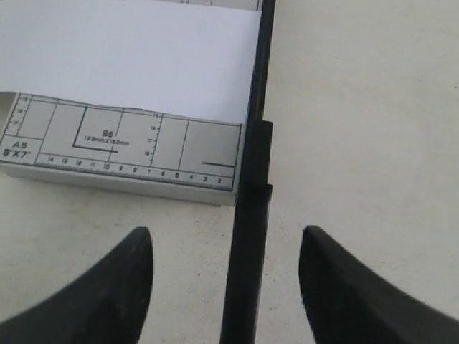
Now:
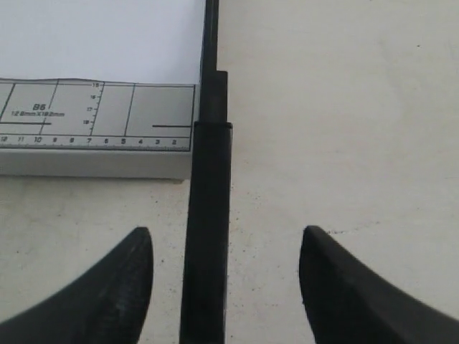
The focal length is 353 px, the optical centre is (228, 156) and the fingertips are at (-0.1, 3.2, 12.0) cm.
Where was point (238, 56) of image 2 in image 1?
[283, 82]
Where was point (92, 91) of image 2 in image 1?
[153, 122]
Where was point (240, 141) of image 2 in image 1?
[275, 175]
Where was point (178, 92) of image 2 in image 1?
[226, 130]
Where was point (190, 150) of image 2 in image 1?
[232, 190]
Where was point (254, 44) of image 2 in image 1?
[299, 70]
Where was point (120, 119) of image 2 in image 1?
[175, 153]
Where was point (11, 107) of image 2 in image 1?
[83, 131]
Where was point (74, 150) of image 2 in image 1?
[137, 179]
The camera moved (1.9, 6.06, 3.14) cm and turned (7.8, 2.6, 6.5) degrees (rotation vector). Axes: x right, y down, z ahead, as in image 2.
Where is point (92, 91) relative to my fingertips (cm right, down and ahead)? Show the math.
Match in image 1: (153, 122)
Lens distortion: small
Without the rotation = (153, 122) rotated by (-7.8, -2.6, -6.5) degrees = (136, 180)
Parallax in y = 180 − 91 = 89 px
Pixels from centre = 180 − 156 = 24 px
Depth = (focal length × move down − pixels from centre × move ahead) / parallax = (353 × 6.06 − 24 × 3.14) / 89 = (2139.18 − 75.36) / 89 = 2063.82 / 89 = 23.2 cm
Right of the camera = (x − centre x) × depth / focal length = (92 − 228) × 23.2 / 353 = -8.9 cm
Down from the camera = (y − centre y) × depth / focal length = (91 − 156) × 23.2 / 353 = -4.3 cm
Offset = (right, down, depth) − fingertips = (-8.9, -4.3, 23.2) − (-0.1, 3.2, 12.0) = (-8.8, -7.5, 11.2) cm
Between the fingers? no
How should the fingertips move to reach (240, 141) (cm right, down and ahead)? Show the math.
Match in image 1: (275, 175)
Lens distortion: small
Without the rotation = (275, 175) rotated by (-7.8, -2.6, -6.5) degrees = (264, 219)
Parallax in y = 219 − 141 = 78 px
Pixels from centre = 219 − 156 = 63 px
Depth = (focal length × move down − pixels from centre × move ahead) / parallax = (353 × 6.06 − 63 × 3.14) / 78 = (2139.18 − 197.82) / 78 = 1941.36 / 78 = 24.9 cm
Right of the camera = (x − centre x) × depth / focal length = (240 − 228) × 24.9 / 353 = 0.8 cm
Down from the camera = (y − centre y) × depth / focal length = (141 − 156) × 24.9 / 353 = -1.1 cm
Offset = (right, down, depth) − fingertips = (0.8, -1.1, 24.9) − (-0.1, 3.2, 12.0) = (0.9, -4.3, 12.9) cm
Between the fingers? no
